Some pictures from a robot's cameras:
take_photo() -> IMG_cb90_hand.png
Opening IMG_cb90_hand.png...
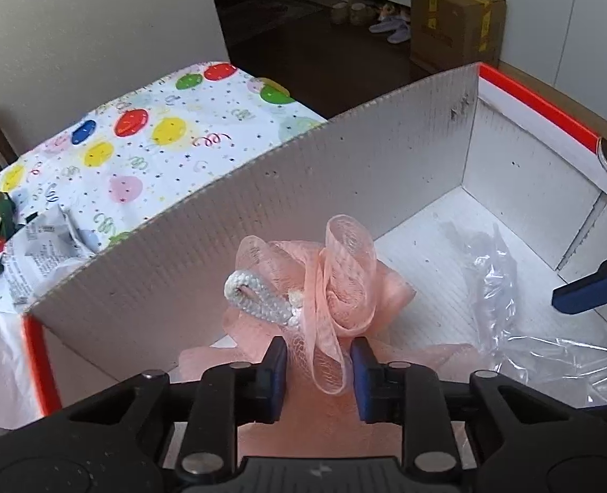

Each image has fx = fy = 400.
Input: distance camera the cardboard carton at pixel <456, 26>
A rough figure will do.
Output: Maybe 1396 millimeters.
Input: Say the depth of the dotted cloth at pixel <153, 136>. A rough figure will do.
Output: Looks like 388 millimeters.
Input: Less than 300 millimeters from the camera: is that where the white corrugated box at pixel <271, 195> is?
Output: Yes.
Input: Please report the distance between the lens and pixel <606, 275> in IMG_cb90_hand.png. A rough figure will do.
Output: I'd estimate 136 millimeters.
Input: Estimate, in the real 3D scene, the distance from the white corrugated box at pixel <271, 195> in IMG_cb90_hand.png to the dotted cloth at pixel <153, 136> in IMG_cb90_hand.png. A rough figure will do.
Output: They're about 261 millimeters apart.
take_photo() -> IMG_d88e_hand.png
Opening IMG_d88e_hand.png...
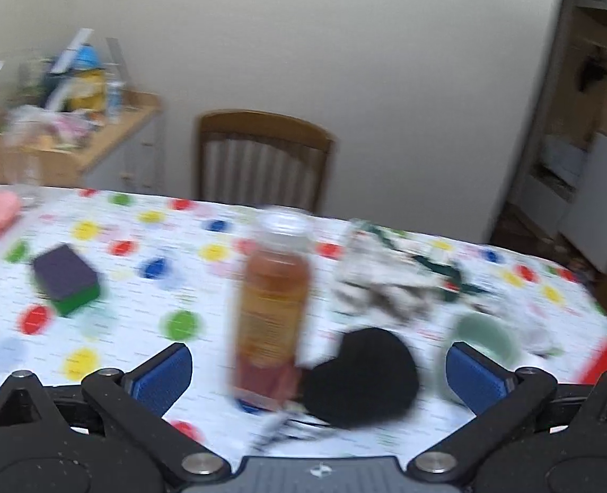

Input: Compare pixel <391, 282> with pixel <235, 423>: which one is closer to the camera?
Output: The closer one is pixel <235, 423>.
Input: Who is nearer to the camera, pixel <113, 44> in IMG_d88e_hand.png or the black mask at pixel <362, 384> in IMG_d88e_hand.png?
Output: The black mask at pixel <362, 384> in IMG_d88e_hand.png, I think.
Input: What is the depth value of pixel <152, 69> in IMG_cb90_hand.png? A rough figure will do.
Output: 1086 millimeters.
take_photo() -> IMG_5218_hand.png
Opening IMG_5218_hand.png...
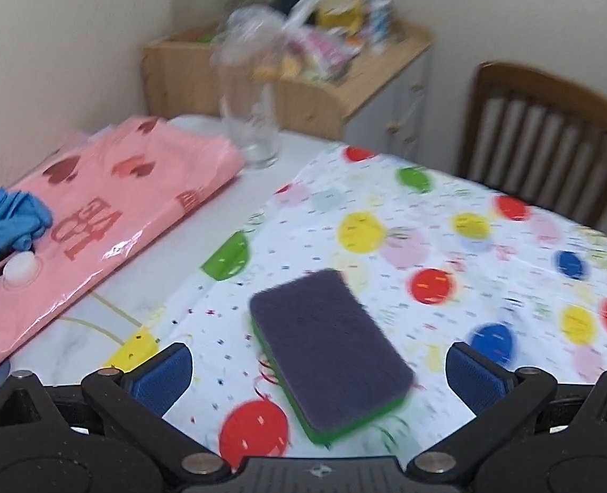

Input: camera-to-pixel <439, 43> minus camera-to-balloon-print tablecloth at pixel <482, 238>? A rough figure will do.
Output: Approximately 520 millimeters.
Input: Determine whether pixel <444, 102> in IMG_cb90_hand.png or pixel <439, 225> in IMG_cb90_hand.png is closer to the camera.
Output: Closer: pixel <444, 102> in IMG_cb90_hand.png
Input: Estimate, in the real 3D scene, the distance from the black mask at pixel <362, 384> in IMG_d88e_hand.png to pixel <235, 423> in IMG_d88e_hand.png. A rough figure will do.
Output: Just about 128 millimeters.
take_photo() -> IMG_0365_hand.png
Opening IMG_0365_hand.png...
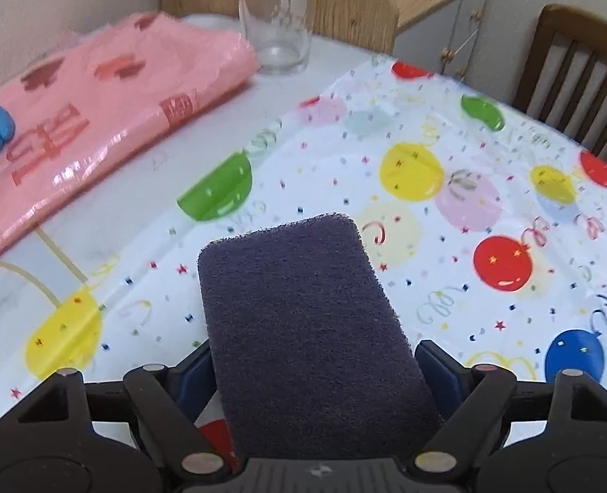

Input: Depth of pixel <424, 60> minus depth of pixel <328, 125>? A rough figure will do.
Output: 211 millimeters behind.
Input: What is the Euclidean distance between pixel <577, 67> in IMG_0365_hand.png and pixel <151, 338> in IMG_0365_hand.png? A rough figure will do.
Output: Close to 974 millimeters.
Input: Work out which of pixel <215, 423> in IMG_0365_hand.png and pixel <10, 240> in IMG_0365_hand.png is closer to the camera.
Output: Going with pixel <215, 423> in IMG_0365_hand.png.
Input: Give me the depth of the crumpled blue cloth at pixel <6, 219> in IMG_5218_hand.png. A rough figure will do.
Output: Somewhere near 320 millimeters.
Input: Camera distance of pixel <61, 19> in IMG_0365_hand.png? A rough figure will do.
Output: It's roughly 360 millimeters from the lens.
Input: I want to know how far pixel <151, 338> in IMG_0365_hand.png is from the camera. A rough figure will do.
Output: That's 174 millimeters.
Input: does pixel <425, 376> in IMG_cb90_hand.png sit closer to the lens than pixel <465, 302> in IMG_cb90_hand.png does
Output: Yes.
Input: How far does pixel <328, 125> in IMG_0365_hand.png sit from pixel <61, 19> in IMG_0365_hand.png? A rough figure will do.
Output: roughly 380 millimeters
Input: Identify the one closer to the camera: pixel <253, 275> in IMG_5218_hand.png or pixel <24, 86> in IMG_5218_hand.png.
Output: The nearer one is pixel <253, 275> in IMG_5218_hand.png.
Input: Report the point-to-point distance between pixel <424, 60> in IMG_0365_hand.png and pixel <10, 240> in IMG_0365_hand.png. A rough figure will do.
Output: Close to 512 millimeters.
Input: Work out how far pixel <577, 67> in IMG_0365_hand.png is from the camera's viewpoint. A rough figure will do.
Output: Its depth is about 682 millimeters.
